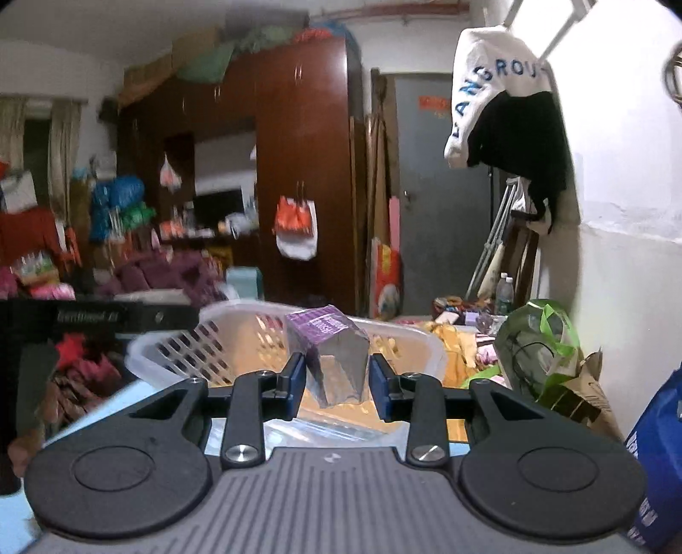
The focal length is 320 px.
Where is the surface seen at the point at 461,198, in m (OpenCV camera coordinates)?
(1.010, -0.695, 2.397)

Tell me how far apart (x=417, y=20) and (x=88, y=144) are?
3901 millimetres

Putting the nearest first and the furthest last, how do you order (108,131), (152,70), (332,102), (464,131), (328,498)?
(328,498), (464,131), (332,102), (152,70), (108,131)

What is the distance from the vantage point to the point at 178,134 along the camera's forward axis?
2.567 meters

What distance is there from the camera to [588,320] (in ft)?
2.540

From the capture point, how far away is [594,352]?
70.2cm

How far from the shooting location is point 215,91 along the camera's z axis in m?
2.333

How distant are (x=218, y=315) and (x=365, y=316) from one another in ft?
7.488

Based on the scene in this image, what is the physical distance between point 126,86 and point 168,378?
13.346 feet

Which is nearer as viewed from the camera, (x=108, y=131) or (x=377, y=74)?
(x=377, y=74)

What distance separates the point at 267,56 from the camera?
7.009 ft

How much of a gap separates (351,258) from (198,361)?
210.3cm

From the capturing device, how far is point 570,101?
76.7 cm

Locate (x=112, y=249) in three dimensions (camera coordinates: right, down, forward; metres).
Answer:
(-2.214, -0.340, 2.529)

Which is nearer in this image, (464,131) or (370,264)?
(464,131)

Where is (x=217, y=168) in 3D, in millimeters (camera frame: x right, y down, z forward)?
(-1279, -1214, 3035)

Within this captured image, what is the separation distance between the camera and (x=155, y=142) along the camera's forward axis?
263.0 centimetres

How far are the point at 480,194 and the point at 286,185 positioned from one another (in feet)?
5.163

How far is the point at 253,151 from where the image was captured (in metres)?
2.654

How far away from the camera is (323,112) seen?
2.177 metres

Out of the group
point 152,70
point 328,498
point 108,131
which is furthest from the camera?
point 108,131

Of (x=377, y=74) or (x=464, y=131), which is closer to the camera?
(x=464, y=131)

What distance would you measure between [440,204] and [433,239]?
0.292 metres
